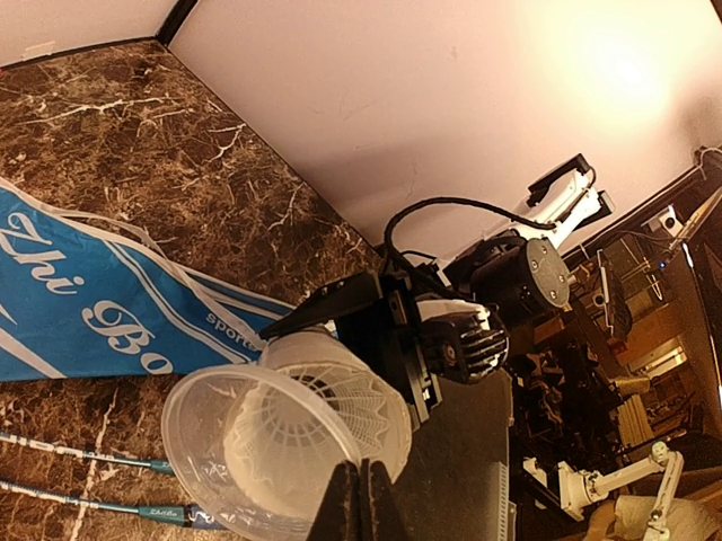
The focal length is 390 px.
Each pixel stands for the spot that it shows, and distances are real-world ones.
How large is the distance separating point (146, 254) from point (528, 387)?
331.6 cm

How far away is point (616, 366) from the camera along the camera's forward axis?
376.4cm

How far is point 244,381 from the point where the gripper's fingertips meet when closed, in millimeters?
45

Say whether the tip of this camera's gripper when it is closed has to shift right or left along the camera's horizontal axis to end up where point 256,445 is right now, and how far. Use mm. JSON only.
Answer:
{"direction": "left", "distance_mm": 33}

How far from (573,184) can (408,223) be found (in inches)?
18.34

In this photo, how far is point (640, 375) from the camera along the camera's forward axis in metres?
3.813

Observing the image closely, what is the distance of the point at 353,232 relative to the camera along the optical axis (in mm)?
813

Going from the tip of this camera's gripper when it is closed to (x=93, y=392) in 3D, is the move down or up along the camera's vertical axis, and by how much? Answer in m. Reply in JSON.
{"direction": "down", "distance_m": 0.062}

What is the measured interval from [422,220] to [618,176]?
1.504 feet

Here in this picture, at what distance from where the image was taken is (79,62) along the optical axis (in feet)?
1.552

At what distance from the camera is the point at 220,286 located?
0.482 meters

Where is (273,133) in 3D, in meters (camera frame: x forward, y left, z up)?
(0.818, 0.174, 0.310)

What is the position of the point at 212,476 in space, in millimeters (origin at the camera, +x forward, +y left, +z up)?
(108, 45, -66)

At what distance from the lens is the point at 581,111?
0.630 metres

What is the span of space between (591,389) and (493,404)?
122.00 inches

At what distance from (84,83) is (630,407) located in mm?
4928

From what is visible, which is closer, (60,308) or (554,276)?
(554,276)

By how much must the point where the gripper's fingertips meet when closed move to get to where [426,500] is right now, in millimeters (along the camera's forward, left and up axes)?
(444, -118, -310)

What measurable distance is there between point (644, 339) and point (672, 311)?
545 millimetres

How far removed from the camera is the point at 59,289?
0.304 m

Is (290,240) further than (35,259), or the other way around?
(290,240)

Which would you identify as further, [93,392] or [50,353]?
[93,392]

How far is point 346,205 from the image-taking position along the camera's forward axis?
87.5cm

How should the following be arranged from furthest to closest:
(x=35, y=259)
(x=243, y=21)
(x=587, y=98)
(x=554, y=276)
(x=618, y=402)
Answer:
(x=618, y=402) → (x=243, y=21) → (x=587, y=98) → (x=35, y=259) → (x=554, y=276)

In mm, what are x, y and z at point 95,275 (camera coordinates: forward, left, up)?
(339, 263, -3)

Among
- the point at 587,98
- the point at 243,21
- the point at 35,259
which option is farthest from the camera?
the point at 243,21

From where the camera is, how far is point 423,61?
0.665 meters
